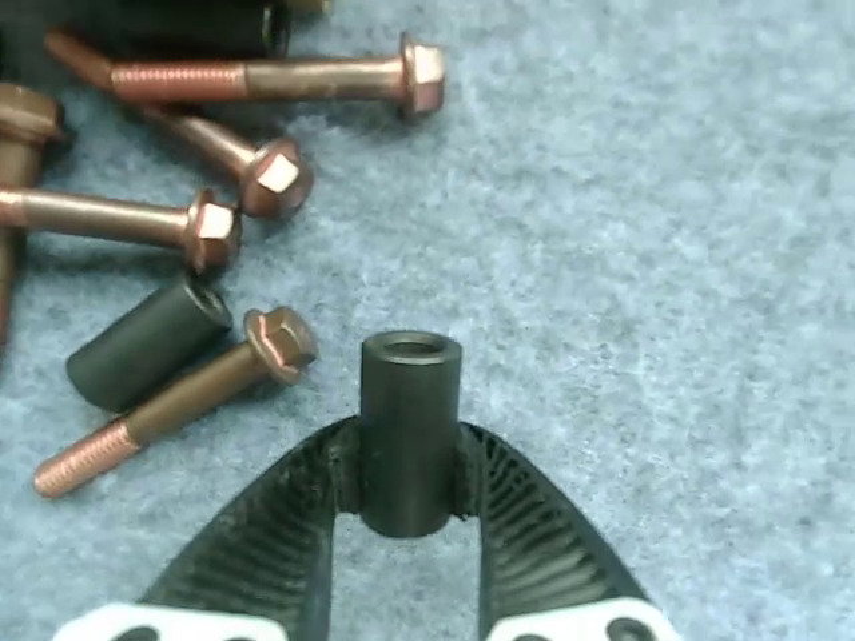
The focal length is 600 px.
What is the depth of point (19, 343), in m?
0.15
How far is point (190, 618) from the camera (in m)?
0.07
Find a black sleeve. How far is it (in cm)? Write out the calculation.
Location: (410, 402)
Edges: (361, 433), (459, 435)
Size in the image = sqrt((459 - 361)**2 + (435 - 433)**2) = 98 px
True size ~ 1.8 cm
Depth = focal length * true size / size in the image = 600 * 1.8 / 98 = 11.0 cm
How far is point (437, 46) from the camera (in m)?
0.15
